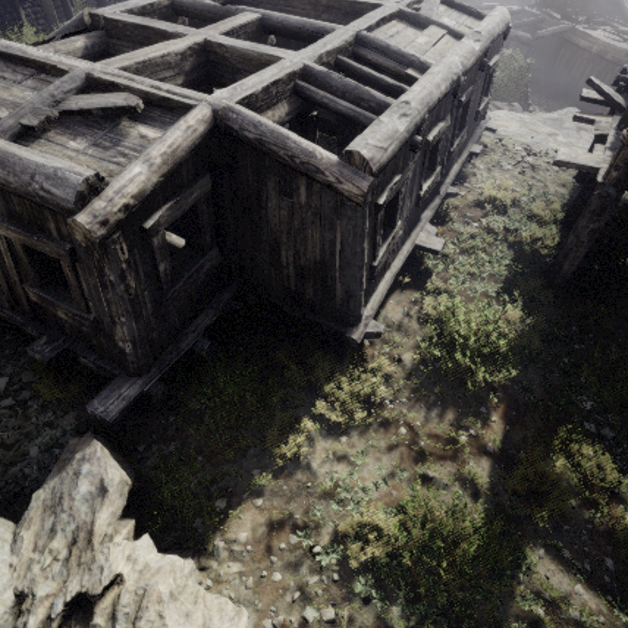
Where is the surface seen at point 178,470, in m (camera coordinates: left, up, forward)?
(1.83, -2.07, 6.67)

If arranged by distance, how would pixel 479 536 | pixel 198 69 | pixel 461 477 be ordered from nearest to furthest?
pixel 479 536 → pixel 461 477 → pixel 198 69

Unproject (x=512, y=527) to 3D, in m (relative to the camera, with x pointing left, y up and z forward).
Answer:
(-2.54, -2.68, 6.21)

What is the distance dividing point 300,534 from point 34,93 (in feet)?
23.9

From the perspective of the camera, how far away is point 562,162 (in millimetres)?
8099

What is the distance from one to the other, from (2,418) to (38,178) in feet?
12.7

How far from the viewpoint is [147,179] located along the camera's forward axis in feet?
18.2

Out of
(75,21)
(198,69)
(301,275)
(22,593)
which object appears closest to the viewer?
(22,593)

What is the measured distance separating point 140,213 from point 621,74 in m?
13.3

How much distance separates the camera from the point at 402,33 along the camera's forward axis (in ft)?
32.0

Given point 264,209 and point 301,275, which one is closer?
point 264,209

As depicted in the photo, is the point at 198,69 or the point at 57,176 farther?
the point at 198,69

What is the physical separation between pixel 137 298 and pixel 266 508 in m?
3.18

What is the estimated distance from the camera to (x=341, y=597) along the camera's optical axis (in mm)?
5722

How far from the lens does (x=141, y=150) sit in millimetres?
5944

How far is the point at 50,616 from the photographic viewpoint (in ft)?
15.2

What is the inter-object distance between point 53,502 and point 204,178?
14.1 feet

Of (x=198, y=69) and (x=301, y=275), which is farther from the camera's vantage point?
(x=198, y=69)

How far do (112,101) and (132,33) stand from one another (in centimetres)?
385

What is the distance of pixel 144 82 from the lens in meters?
6.53

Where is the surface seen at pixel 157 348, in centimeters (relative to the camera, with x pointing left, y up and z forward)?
(228, -46, 703)

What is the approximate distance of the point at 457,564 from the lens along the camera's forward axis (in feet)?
18.8

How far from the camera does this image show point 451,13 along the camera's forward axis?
11.2 meters
